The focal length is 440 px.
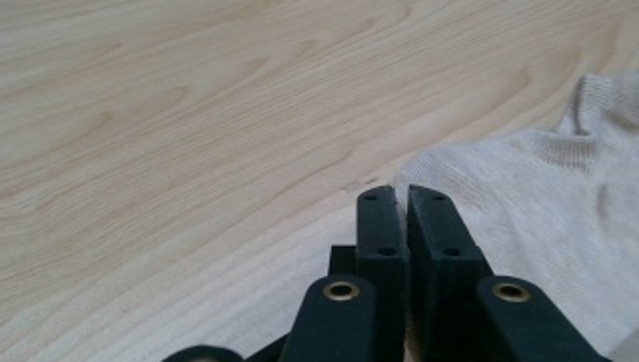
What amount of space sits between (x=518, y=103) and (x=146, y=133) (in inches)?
8.07

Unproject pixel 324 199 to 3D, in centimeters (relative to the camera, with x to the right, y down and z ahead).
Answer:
(0.3, 0.9, 20.2)

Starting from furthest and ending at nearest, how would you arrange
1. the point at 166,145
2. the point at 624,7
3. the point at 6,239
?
the point at 624,7, the point at 166,145, the point at 6,239

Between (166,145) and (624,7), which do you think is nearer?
(166,145)

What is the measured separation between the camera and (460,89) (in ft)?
0.83

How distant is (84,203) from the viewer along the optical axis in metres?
0.20

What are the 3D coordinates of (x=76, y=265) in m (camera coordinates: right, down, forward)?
(-0.098, 0.034, 0.184)

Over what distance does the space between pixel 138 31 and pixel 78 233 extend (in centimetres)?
15.5

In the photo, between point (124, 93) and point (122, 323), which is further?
point (124, 93)

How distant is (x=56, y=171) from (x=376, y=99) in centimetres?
16.6

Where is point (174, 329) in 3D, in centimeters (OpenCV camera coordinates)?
(-5.4, 5.5, 16.5)

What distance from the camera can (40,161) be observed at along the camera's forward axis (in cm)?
22.1

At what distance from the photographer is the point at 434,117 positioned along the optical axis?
23.7 cm

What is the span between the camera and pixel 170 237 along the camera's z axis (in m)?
0.19

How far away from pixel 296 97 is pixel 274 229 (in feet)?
0.29

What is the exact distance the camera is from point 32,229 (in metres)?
0.20

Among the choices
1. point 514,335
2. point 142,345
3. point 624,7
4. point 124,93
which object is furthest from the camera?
point 624,7

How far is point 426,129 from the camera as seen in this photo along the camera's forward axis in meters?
0.23

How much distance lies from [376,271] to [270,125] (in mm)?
169

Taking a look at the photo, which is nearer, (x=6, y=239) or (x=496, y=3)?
(x=6, y=239)

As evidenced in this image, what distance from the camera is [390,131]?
23.1 cm

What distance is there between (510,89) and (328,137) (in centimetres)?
11.6

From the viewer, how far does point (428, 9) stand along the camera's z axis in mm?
310
